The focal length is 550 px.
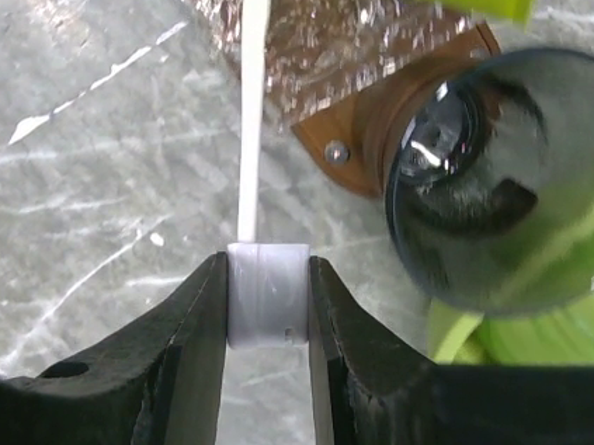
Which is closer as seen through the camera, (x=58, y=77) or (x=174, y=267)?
(x=58, y=77)

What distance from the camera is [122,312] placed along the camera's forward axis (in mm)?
316

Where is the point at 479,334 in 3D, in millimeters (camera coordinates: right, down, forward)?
(89, 55, 273)

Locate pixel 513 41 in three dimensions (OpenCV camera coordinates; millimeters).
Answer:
(110, -92, 279)

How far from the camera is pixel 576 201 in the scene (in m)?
0.19

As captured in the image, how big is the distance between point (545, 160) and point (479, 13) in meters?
0.10

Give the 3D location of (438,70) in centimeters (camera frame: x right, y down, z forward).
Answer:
(4.6, -4.9, 17.8)

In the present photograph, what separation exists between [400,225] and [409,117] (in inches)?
1.31

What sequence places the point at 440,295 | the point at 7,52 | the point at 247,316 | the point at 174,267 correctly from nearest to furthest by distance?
the point at 247,316
the point at 440,295
the point at 7,52
the point at 174,267

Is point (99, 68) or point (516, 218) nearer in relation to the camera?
point (516, 218)

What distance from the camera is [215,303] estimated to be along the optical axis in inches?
4.68

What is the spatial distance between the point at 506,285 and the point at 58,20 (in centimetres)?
23.1

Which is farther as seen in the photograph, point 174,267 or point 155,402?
point 174,267

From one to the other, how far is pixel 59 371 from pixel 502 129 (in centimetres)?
19.6

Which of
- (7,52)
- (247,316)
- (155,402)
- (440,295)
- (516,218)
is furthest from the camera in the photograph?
(7,52)

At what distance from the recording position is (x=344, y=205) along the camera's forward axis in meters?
0.30

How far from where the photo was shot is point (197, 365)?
98 mm

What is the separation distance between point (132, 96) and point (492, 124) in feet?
0.56

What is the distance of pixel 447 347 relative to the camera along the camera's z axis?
9.61 inches

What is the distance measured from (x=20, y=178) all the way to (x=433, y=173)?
0.21 meters

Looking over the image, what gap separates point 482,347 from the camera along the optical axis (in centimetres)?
28.0

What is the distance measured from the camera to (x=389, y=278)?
0.32 metres

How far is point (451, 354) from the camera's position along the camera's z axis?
0.24 m
